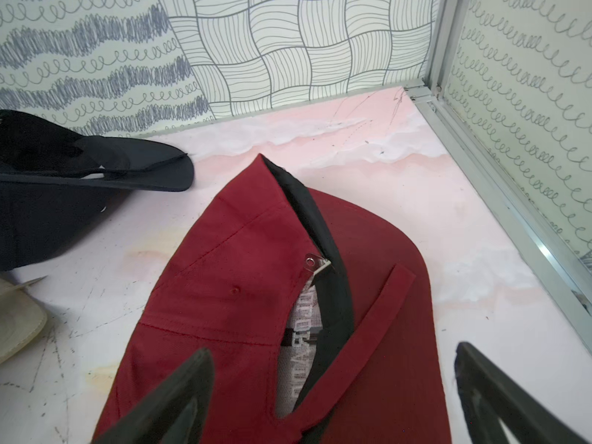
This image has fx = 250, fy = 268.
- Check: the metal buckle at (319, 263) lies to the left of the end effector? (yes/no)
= yes
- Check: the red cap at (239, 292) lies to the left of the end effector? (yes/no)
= yes
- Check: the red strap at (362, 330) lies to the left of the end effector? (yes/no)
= no
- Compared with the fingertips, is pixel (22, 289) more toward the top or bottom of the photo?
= top
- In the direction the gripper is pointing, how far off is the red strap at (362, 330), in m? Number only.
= 0.064
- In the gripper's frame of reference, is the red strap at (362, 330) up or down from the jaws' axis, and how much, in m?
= down by 0.061
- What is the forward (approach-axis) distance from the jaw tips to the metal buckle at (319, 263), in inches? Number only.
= 4.0
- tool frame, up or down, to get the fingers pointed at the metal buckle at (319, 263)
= down
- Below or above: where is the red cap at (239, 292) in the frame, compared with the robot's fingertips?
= above
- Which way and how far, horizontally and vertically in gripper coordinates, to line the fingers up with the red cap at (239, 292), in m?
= left by 0.073 and down by 0.050
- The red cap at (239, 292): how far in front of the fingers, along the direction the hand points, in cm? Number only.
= 8.8
